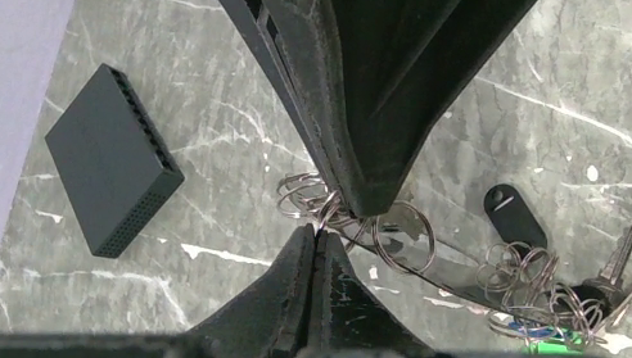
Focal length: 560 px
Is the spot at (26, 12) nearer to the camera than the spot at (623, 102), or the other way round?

spot at (623, 102)

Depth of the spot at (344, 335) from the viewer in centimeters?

8.0

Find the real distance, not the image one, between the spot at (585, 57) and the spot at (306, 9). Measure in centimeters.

27.7

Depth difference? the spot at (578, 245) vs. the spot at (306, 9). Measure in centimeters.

20.3

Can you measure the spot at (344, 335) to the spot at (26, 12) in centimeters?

65.7

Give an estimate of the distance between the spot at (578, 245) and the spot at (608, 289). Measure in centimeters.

2.6

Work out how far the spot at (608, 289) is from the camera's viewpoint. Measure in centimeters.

27.6

